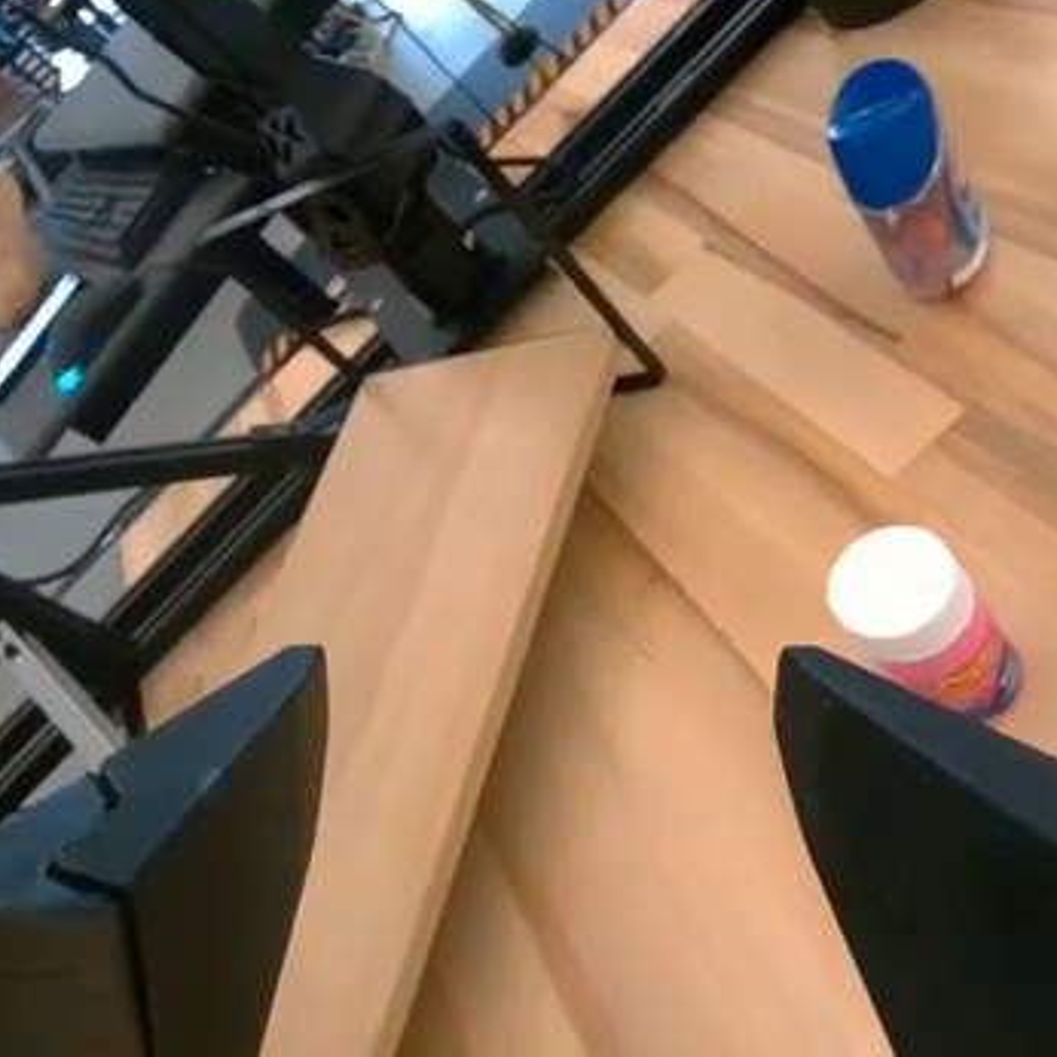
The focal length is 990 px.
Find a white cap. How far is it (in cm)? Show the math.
Location: (899, 588)
Endpoints: (861, 537), (937, 651)
Apparent size = √((937 - 861)² + (651 - 537)²) = 137 px
Real size ≈ 4.1 cm
Depth = focal length · real size / apparent size = 990 · 4.1 / 137 = 29.6 cm
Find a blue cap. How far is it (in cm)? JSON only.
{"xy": [887, 108], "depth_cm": 38.6}
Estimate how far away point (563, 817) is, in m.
0.42
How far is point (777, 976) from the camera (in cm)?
33.3
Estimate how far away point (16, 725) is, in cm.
74.9
